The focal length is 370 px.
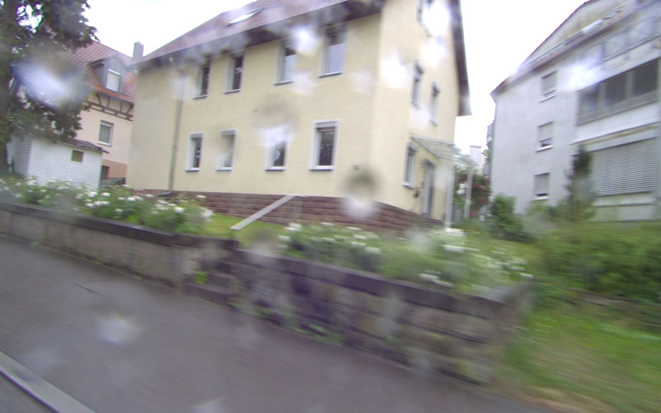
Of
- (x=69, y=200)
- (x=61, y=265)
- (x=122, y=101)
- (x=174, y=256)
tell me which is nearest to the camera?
(x=174, y=256)

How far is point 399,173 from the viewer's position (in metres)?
12.6

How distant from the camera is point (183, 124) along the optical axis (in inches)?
623

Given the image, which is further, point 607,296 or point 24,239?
point 24,239

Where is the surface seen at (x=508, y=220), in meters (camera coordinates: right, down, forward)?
(7.07, 0.53, 14.90)

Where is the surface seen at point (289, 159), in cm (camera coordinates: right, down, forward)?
(-137, -150, 1240)

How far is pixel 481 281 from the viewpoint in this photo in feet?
14.4

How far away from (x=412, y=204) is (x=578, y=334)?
790 cm

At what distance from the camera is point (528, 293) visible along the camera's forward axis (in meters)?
6.09

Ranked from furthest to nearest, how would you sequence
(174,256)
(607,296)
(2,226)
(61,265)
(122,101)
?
(122,101) > (2,226) > (607,296) > (61,265) > (174,256)

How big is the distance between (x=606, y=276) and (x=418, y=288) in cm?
561

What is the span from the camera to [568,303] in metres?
7.42

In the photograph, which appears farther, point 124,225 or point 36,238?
point 36,238

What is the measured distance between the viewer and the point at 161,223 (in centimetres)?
643

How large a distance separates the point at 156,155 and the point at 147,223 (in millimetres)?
10848

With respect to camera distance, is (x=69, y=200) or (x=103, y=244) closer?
(x=103, y=244)

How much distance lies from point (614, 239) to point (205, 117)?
44.9 feet

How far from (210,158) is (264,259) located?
10639mm

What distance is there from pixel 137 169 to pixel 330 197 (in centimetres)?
1039

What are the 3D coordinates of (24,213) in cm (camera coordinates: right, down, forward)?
(-682, 15, 826)

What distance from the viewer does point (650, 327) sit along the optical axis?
6775 millimetres

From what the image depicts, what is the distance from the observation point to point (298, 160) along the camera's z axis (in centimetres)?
1220

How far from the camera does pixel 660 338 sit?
618cm
